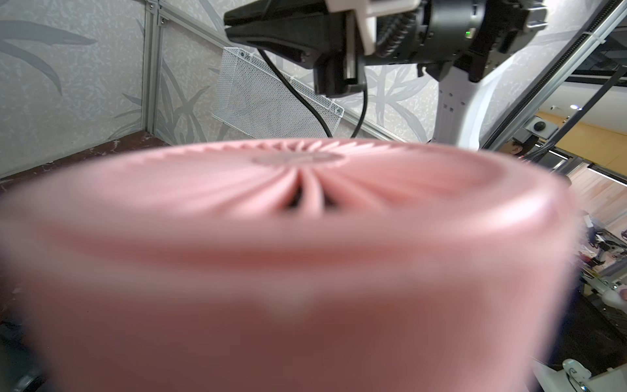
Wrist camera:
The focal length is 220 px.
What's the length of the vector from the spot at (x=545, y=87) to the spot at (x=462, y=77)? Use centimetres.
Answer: Approximately 52.0 centimetres.
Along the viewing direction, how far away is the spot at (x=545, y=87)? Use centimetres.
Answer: Approximately 55.2 centimetres.
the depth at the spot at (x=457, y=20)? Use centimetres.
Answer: Approximately 18.4 centimetres.
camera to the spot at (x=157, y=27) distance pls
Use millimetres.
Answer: Approximately 641 millimetres.
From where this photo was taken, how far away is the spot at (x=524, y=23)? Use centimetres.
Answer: Approximately 18.8 centimetres.
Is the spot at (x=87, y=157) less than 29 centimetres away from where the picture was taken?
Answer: No.
